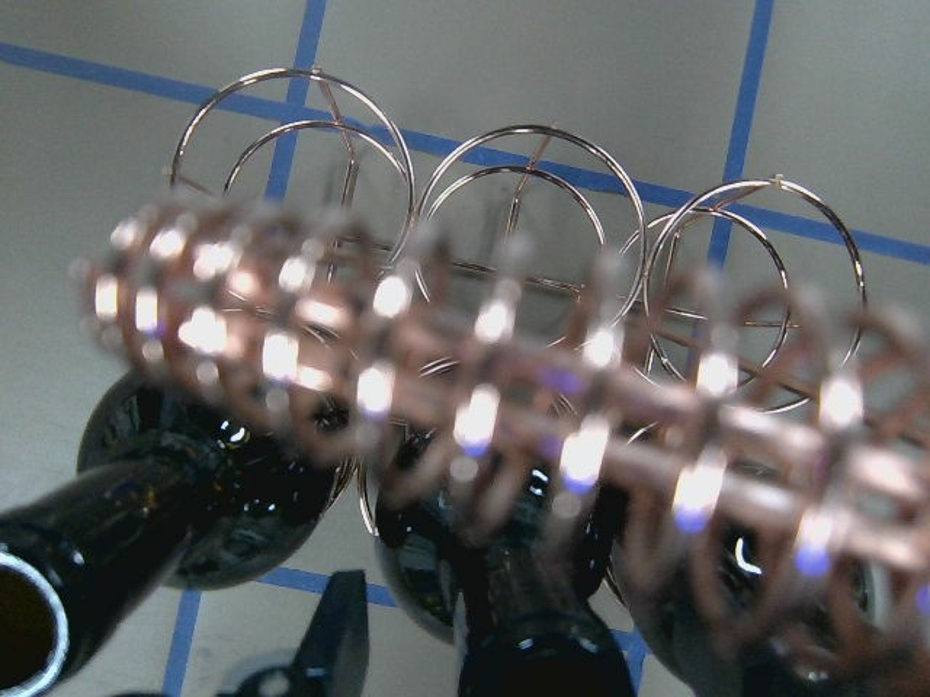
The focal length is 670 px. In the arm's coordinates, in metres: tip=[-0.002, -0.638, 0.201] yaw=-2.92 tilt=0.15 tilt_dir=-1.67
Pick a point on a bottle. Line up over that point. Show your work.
Bottle: at (520, 620)
Going straight down, the gripper lands at: (519, 596)
Gap right in the picture ≈ -0.005 m
Gap up in the picture ≈ 0.010 m (measured in the arm's xy plane; from this camera angle, the point appears below the landing spot)
Picture right, in the arm's axes = (cos(yaw), sin(yaw)) = (cos(-2.92), sin(-2.92)) = (-0.976, -0.220)
Picture up, in the arm's axes = (-sin(yaw), cos(yaw)) = (0.220, -0.976)
Move = gap right × picture right + gap up × picture up = -0.005 × (-0.976, -0.220) + 0.010 × (0.220, -0.976) = (0.007, -0.009) m
Target = tip + move = (-0.002, -0.638) + (0.007, -0.009) = (0.005, -0.647) m
Distance to move = √(0.007² + (-0.009)²) = 0.011 m
Already lined up (within 0.02 m)? 0.011 < 0.02, so yes
